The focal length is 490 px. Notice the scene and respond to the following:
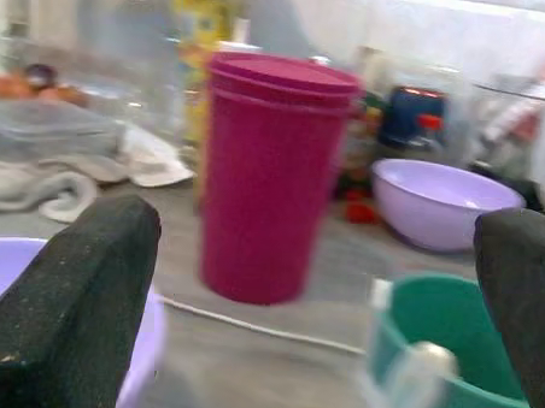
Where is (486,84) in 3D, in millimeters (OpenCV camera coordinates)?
(259, -145, 587)

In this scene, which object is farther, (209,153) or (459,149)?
(459,149)

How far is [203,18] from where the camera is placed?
0.596 m

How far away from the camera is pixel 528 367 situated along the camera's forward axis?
0.265 ft

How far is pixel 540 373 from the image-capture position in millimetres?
77

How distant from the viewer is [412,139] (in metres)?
0.550

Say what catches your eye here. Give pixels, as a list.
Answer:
- teal mug (451,353)

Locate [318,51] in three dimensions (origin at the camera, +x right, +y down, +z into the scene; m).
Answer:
(0.063, -0.207, 0.657)

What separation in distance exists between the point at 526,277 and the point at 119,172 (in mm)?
470

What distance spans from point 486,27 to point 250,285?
46.1 centimetres

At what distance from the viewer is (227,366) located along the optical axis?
0.273 m

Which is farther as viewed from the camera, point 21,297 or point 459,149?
point 459,149

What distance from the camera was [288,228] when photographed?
319 mm

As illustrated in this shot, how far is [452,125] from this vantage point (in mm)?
581

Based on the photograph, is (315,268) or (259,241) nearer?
(259,241)

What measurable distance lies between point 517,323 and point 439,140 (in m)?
0.501

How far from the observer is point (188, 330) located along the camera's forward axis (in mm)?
299

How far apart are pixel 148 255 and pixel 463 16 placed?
0.610 m
